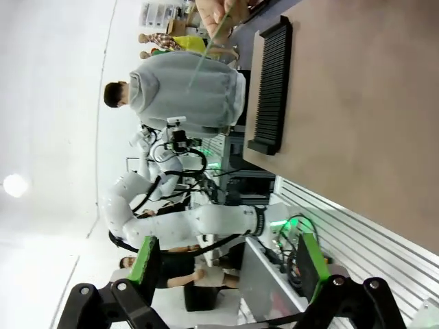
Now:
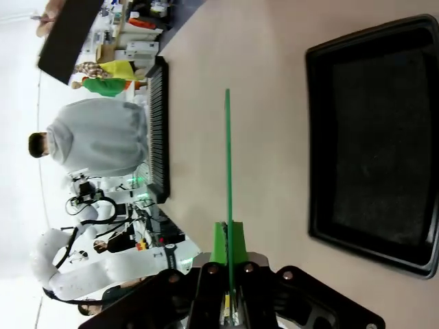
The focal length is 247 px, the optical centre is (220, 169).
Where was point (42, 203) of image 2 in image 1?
[95, 166]
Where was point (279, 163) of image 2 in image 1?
out of view
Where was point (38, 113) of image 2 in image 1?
[102, 78]
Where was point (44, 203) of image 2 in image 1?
[97, 167]
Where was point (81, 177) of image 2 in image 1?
[177, 124]
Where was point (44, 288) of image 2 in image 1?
[111, 234]
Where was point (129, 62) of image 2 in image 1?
[203, 39]
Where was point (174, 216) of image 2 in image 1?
[282, 170]
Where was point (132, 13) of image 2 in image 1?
out of view
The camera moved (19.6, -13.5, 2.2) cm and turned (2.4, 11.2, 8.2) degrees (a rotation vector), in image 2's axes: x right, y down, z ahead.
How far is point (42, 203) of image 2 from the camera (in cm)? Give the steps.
In image 1: (95, 166)
Lens distortion: too large to triangulate
Depth ≈ 425.1 cm
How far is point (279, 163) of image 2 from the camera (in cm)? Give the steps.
In image 1: out of view, so can't triangulate
Depth ≈ 31.7 cm
